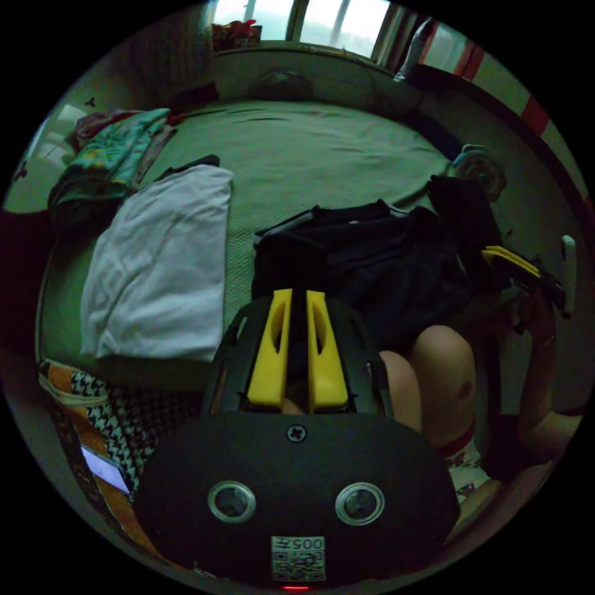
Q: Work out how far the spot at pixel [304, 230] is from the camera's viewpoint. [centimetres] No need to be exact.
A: 38 centimetres
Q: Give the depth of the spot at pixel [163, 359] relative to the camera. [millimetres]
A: 273 millimetres
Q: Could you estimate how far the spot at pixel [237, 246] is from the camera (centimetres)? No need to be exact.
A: 36 centimetres
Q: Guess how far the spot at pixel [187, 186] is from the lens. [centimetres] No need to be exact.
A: 32 centimetres
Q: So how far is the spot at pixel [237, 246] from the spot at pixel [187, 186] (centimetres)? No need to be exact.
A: 22 centimetres
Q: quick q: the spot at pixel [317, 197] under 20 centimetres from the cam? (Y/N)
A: N
